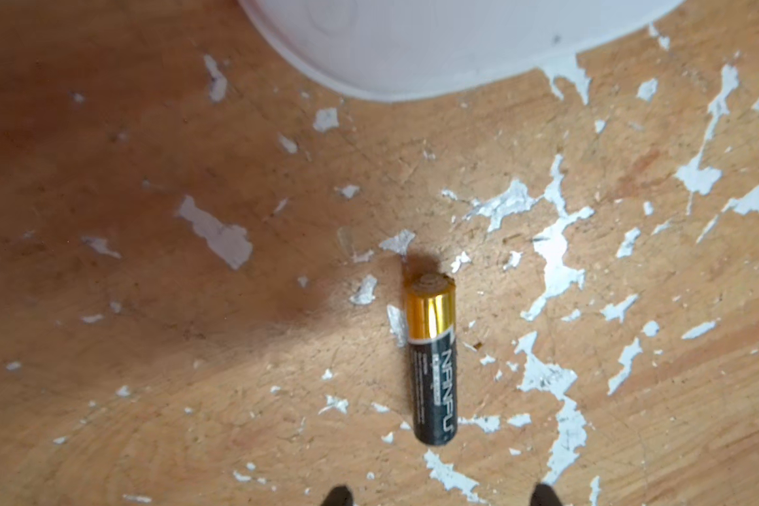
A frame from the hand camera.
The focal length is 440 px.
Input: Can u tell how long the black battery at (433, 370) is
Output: Approximately 0.050 metres.
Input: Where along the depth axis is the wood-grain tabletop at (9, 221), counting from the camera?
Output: Approximately 0.093 metres.
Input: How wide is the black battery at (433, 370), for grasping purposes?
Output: Approximately 0.013 metres.
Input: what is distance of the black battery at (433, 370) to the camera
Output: Approximately 0.121 metres.
